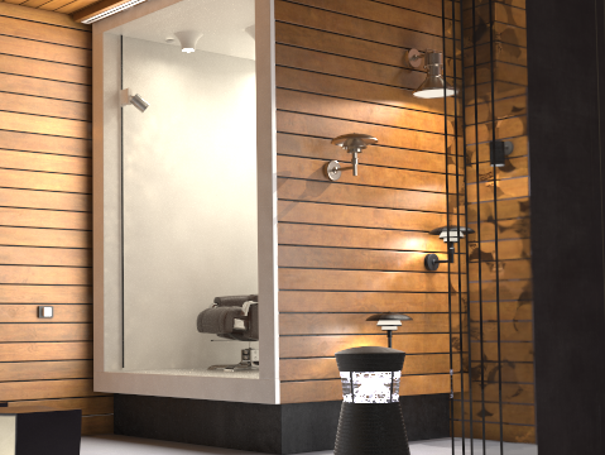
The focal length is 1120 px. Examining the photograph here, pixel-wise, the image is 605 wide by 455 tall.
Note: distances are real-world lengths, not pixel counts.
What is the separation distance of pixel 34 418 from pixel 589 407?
245 centimetres

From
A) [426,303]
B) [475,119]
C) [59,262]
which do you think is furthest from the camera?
[59,262]

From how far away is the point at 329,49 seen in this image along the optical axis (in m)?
6.99

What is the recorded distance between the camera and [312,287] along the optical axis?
6748 millimetres

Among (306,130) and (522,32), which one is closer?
(522,32)

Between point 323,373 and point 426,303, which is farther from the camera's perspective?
point 426,303

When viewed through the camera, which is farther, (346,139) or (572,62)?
(346,139)

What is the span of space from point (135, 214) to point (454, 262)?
4.32 metres

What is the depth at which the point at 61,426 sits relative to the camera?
5.17 metres

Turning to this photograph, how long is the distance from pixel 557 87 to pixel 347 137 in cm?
239

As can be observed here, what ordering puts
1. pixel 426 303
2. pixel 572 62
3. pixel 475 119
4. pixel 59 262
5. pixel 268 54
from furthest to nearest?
pixel 59 262 → pixel 426 303 → pixel 268 54 → pixel 572 62 → pixel 475 119

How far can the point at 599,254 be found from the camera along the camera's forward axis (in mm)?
4479

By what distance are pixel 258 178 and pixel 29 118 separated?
81.5 inches

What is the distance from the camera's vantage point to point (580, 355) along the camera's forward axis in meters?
4.35

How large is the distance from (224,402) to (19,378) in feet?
5.03

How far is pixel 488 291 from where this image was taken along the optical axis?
162 inches

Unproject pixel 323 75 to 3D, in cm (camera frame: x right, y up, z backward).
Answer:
(13, 94, -694)

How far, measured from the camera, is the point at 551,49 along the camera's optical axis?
4.36 metres

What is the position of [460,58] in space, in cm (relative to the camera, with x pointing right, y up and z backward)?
(59, 63, -427)

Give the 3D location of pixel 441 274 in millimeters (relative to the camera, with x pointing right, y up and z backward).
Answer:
(925, -318, -7539)

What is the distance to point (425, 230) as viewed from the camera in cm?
746

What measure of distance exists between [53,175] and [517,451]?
4.79 m

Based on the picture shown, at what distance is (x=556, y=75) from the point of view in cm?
437
